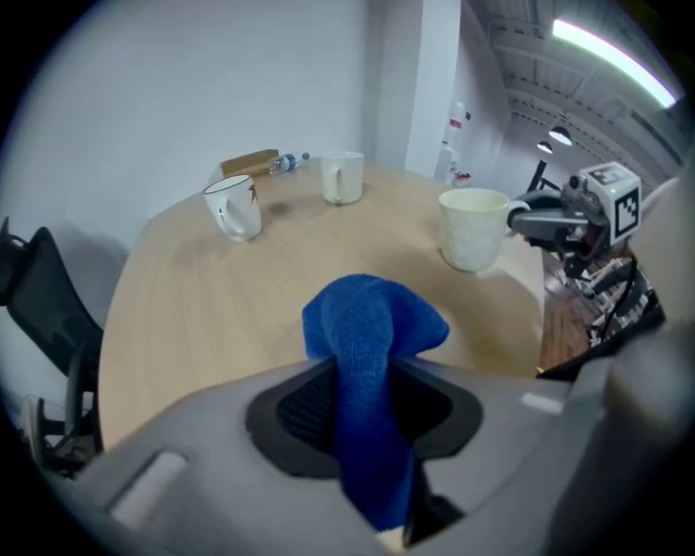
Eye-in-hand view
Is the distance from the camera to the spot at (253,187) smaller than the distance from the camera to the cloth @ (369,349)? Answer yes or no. no
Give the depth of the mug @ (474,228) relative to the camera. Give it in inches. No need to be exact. Maybe 6 inches.
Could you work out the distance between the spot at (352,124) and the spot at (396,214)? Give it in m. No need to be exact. Roughly 0.84 meters in a straight line.
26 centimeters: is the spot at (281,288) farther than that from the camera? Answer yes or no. no
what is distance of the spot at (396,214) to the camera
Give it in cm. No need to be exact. 30 centimeters or so.
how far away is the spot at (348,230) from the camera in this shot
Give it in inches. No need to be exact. The depth is 10 inches.
